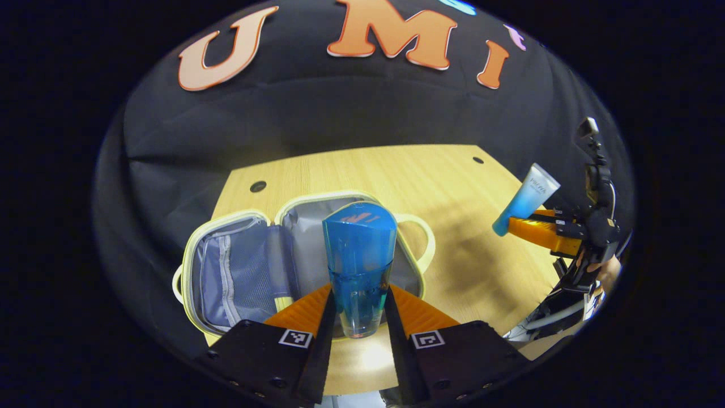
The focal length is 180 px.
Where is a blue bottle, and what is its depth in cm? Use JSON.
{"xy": [359, 266], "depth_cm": 9.1}
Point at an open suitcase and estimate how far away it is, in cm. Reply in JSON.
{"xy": [249, 272], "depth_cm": 27.8}
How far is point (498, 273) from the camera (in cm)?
32.5
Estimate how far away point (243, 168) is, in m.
0.559
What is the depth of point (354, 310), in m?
0.108
